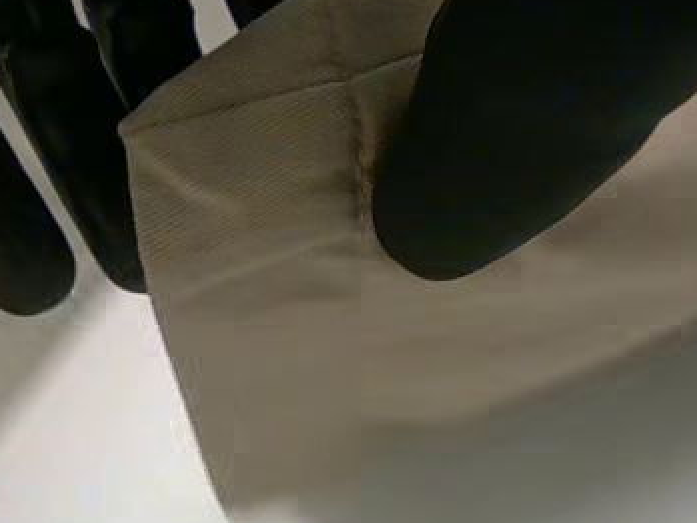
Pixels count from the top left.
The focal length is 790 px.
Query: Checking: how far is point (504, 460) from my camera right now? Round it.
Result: about 26 cm
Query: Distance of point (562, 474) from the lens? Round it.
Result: about 25 cm
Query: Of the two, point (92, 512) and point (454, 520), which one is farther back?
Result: point (92, 512)
